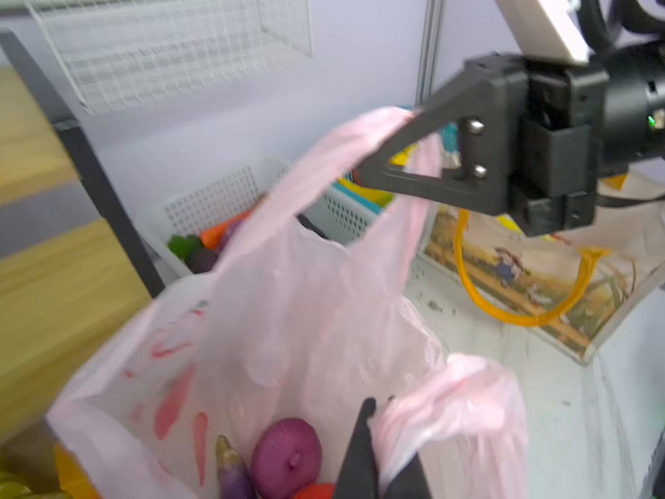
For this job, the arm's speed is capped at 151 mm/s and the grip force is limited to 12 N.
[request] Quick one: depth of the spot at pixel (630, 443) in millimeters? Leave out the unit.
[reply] 404
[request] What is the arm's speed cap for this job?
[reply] 151 mm/s
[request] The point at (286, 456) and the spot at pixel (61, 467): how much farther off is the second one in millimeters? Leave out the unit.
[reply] 51
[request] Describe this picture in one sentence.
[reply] A black robot gripper holds up a handle of a thin pinkish-white plastic bag with toy-like vegetables in it, with baskets and a printed bag behind.
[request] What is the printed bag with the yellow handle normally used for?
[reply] Carrying things, such as shopping
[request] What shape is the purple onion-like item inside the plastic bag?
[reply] It is round.
